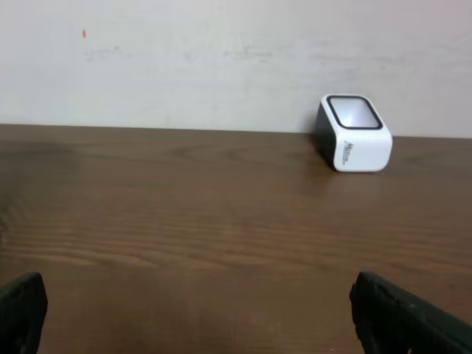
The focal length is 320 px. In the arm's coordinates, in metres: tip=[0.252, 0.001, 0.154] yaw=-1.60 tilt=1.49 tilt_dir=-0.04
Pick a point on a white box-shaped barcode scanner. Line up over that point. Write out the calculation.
White box-shaped barcode scanner: at (353, 133)
Spot straight below the gripper: below the image
Error right in the image ≈ 0.234 m
Error up in the image ≈ 0.367 m
Image right, in the arm's axes = (cos(yaw), sin(yaw)) = (cos(-1.60), sin(-1.60)) = (-0.029, -1.000)
Image up, in the arm's axes = (-sin(yaw), cos(yaw)) = (1.000, -0.029)
Move = error right · image right + error up · image up = 0.234 · (-0.029, -1.000) + 0.367 · (1.000, -0.029) = (0.360, -0.245) m
Goal = tip + move = (0.252, 0.001) + (0.360, -0.245) = (0.612, -0.244) m
Distance to move = √(0.360² + (-0.245)²) = 0.435 m
Lined up before moving (within 0.02 m)? 0.435 ≥ 0.02, so no
